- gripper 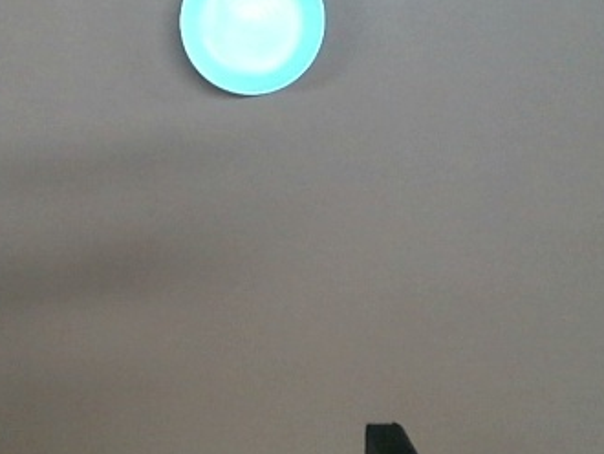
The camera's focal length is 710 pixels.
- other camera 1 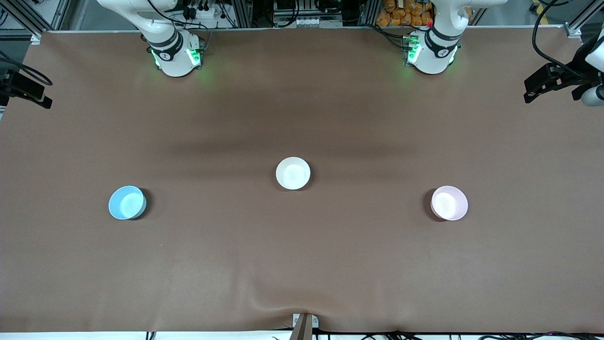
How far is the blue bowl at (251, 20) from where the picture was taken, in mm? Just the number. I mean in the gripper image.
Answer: 608
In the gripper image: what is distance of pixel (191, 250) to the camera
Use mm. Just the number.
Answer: 665
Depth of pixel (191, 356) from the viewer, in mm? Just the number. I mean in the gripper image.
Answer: 693
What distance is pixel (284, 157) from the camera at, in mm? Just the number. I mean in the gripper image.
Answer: 652
